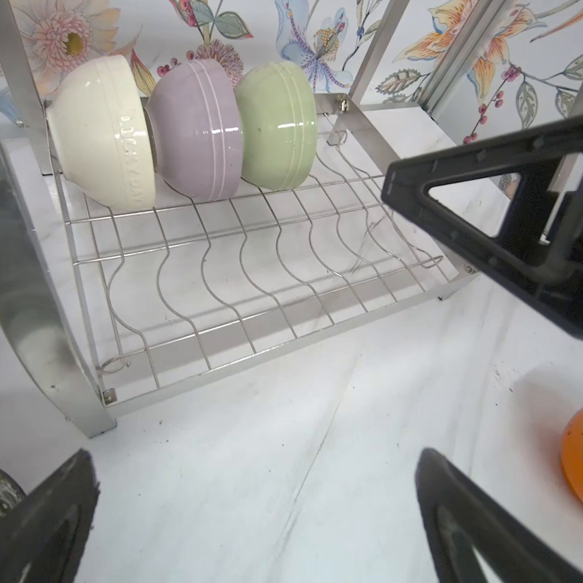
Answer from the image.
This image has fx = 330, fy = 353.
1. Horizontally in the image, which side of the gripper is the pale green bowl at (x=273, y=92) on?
Right.
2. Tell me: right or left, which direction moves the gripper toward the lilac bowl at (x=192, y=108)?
Left.
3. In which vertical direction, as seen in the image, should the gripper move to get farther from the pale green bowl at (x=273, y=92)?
Down.
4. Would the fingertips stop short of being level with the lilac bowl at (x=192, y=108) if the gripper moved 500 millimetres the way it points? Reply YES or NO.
NO.
